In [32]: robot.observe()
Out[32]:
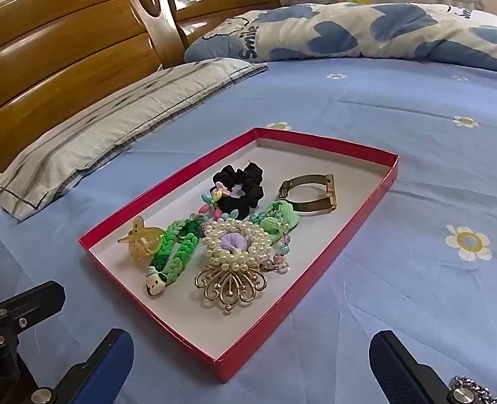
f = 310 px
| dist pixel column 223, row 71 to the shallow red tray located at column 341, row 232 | 0.688 m. |
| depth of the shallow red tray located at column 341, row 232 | 0.222 m. |
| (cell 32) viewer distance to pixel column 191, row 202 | 0.343 m. |
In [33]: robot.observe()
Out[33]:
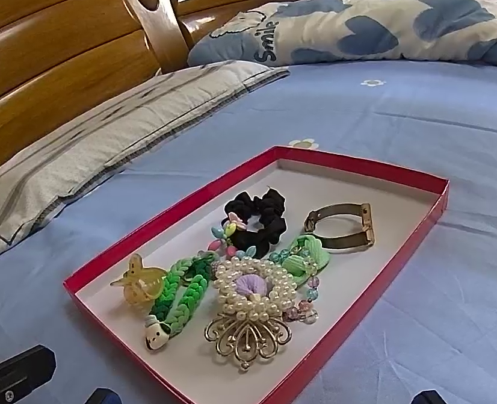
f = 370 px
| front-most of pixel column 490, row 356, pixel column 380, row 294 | Pixel column 490, row 356. |
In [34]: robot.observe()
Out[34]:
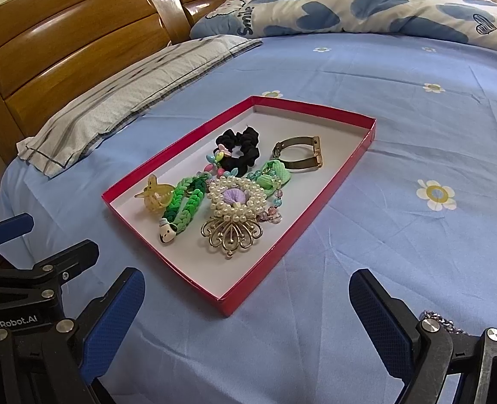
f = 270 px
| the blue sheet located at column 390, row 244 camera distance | 0.195 m. |
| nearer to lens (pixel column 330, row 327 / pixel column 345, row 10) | Pixel column 330, row 327. |
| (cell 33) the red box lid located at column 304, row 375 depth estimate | 0.176 m. |
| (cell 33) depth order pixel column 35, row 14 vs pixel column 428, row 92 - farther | Pixel column 35, row 14. |
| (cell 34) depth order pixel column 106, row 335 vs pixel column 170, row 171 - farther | Pixel column 170, row 171. |
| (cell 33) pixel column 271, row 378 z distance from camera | 0.193 m. |
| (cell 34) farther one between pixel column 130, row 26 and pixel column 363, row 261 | Pixel column 130, row 26. |
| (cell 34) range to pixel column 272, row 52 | 0.672 m. |
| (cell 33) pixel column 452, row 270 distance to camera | 0.239 m. |
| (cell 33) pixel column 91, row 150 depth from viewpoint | 0.582 m. |
